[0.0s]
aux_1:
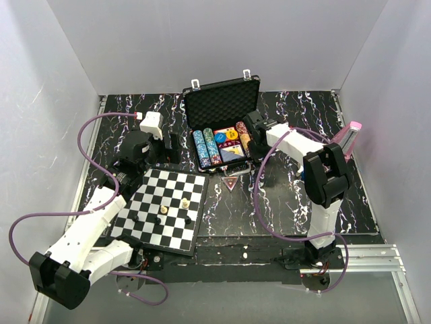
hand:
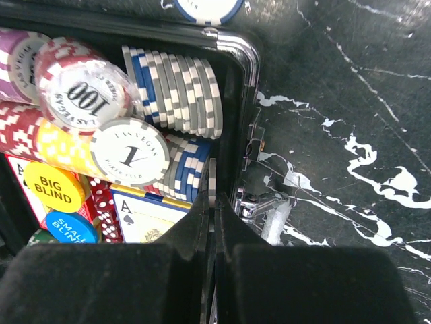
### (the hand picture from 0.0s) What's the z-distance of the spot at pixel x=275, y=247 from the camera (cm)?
3.4 centimeters

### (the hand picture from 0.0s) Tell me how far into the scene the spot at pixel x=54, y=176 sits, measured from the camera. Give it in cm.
19.4 centimeters

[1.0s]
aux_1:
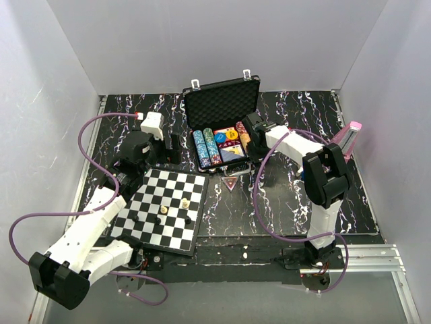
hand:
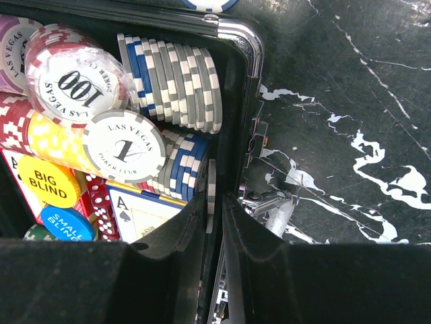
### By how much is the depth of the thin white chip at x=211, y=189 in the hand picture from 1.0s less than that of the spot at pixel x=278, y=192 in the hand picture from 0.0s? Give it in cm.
5.0 centimeters

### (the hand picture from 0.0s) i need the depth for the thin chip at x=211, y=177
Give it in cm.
13.1 centimeters

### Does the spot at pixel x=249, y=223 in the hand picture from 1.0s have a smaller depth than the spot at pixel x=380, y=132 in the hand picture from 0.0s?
yes

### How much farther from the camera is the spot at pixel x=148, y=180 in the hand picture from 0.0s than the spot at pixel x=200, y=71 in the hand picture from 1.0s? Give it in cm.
3.4 centimeters

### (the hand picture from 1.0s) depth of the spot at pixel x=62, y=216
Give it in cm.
21.8 centimeters

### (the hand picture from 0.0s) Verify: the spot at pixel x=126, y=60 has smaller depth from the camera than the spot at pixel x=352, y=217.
yes

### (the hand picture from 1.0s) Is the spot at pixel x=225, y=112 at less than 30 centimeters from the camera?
yes

